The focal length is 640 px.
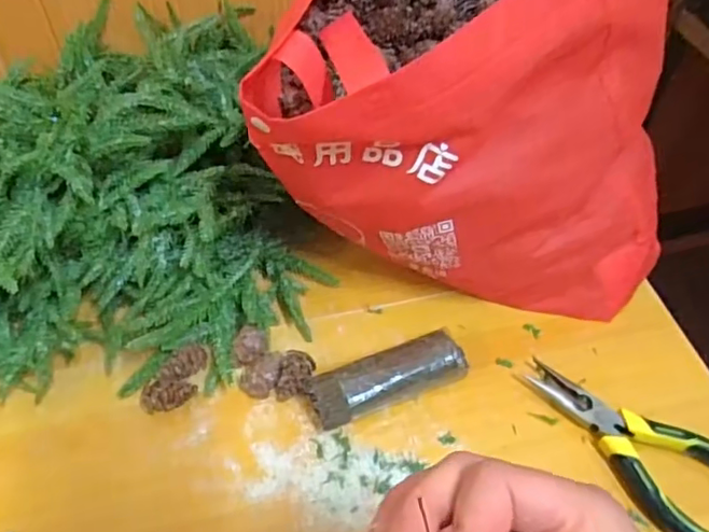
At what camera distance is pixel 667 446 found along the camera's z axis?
425 millimetres

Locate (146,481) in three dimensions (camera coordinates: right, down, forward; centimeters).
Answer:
(-13.4, 13.9, 41.0)

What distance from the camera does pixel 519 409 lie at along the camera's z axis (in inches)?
17.64

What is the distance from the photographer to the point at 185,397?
1.440 ft

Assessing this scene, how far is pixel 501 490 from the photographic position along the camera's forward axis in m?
0.196

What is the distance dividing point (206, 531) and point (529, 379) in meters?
0.241

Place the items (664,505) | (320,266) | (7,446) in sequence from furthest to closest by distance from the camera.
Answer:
(320,266)
(7,446)
(664,505)

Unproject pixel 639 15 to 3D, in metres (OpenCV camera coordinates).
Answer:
(0.191, -0.168, 0.428)

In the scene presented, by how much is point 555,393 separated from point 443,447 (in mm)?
90

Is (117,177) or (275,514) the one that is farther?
(117,177)

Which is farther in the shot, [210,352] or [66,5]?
[66,5]

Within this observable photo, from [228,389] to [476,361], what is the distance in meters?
0.182

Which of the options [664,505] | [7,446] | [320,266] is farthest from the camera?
[320,266]

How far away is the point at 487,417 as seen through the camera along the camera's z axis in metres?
0.445

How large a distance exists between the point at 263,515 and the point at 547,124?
30.5 cm

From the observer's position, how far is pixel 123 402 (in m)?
0.446

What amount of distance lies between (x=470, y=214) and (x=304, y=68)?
0.142m

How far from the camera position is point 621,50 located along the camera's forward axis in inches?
16.79

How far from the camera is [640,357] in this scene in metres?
0.477

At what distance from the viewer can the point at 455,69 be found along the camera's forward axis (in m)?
0.335

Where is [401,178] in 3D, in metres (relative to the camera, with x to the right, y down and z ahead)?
(0.028, -0.053, 0.386)

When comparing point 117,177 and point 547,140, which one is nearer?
point 547,140

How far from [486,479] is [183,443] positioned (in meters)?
0.282
